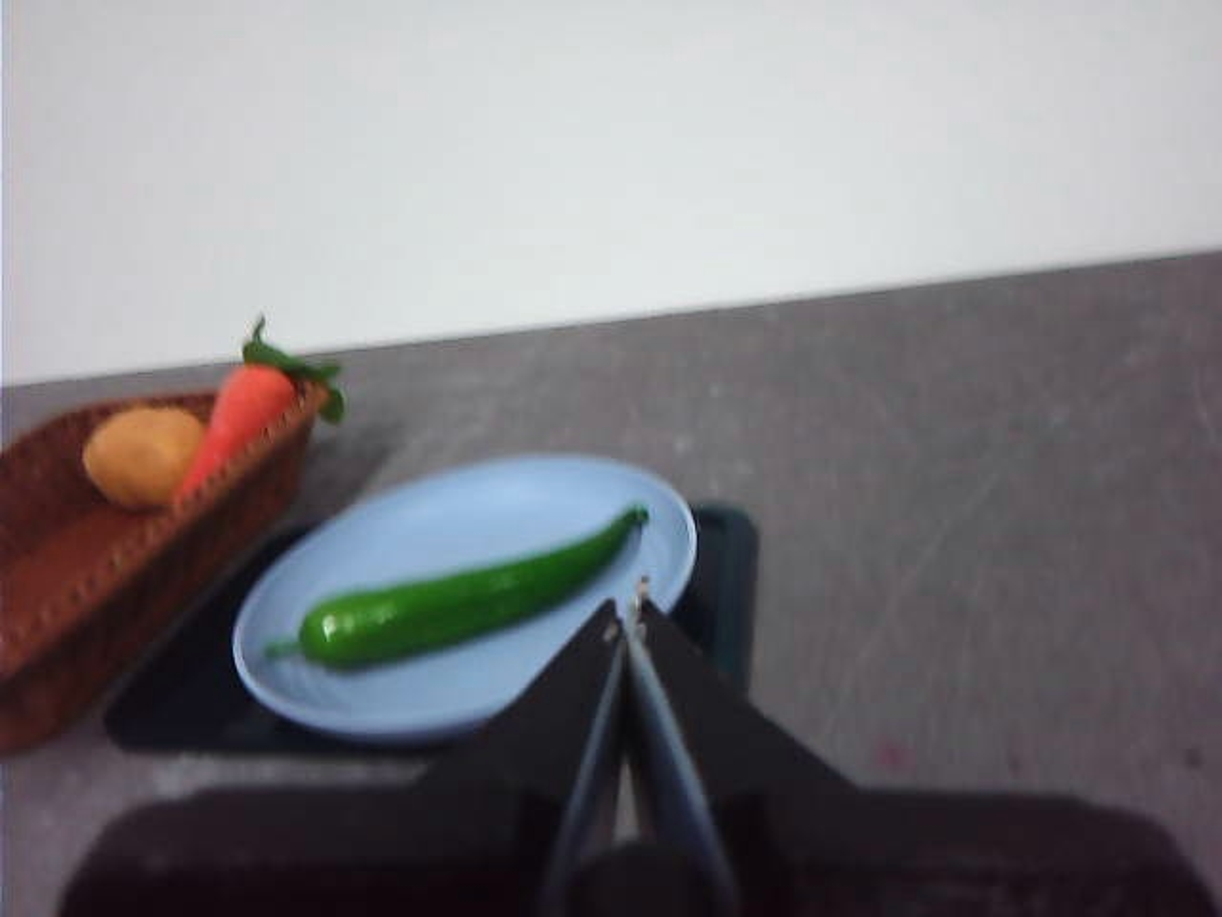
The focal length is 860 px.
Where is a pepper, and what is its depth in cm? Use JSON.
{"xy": [371, 625], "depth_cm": 35.3}
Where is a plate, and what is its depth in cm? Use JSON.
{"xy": [482, 514], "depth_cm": 46.6}
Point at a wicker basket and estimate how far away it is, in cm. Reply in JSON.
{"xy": [96, 574], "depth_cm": 36.5}
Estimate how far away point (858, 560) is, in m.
0.385
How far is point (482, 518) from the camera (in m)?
0.464
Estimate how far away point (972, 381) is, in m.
0.534
